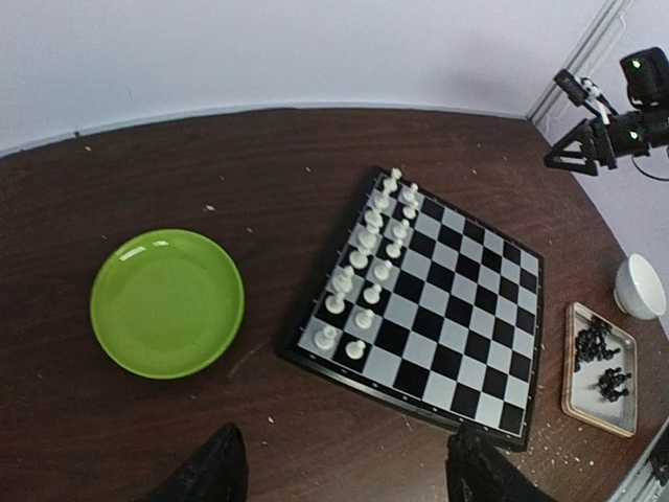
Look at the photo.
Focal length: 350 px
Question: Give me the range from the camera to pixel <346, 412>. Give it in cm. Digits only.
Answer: 30.5

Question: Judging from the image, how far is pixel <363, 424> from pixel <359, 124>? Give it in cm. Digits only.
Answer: 42.5

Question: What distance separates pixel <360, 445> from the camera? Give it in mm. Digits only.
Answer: 292

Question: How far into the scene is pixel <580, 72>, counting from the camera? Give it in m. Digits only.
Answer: 0.623

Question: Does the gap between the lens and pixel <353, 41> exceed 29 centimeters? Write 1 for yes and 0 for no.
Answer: 1

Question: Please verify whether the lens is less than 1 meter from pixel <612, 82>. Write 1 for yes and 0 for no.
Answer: 1

